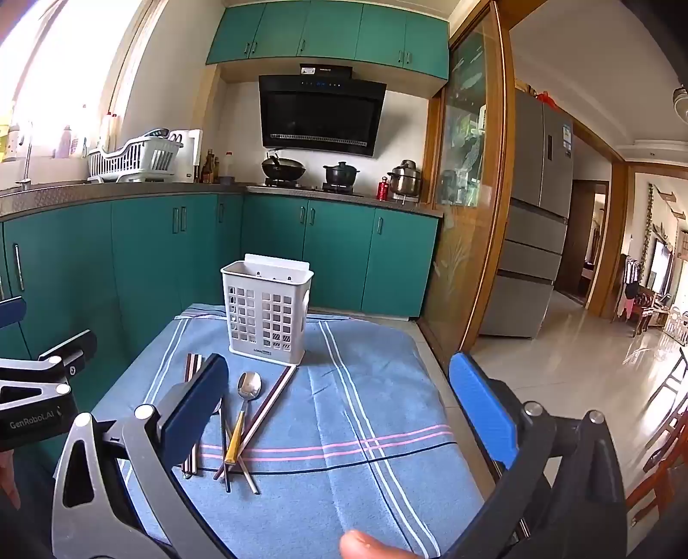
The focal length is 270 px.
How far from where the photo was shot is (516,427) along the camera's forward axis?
2.34 inches

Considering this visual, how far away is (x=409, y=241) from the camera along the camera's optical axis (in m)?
1.652

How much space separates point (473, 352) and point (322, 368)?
1.395 meters

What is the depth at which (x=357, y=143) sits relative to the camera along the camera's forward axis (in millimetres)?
1846

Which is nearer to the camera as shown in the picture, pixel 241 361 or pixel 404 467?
pixel 404 467

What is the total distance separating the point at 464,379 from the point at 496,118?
133.8 cm

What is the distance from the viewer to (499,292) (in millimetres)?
1548

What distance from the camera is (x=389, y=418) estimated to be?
1.129 ft

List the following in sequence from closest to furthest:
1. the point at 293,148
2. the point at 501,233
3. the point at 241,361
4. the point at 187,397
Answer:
the point at 187,397, the point at 241,361, the point at 501,233, the point at 293,148

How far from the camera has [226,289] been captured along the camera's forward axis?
0.408m

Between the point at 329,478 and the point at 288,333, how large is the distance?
0.239m

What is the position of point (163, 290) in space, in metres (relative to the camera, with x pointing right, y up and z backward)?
(-0.670, -0.045, -0.841)

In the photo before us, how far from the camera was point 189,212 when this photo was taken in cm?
95.6

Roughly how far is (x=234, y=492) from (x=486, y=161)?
1.444m

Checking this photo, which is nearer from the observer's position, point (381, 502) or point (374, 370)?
point (381, 502)

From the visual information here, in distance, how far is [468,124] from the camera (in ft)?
4.130

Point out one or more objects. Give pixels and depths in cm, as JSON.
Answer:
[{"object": "white slotted utensil holder", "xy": [267, 312], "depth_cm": 41.1}, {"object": "blue striped cloth", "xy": [344, 430], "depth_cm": 31.7}, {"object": "yellow-handled spoon", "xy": [243, 409], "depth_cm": 32.1}]

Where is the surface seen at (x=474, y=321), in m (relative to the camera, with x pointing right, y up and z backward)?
(0.666, -0.216, -1.193)
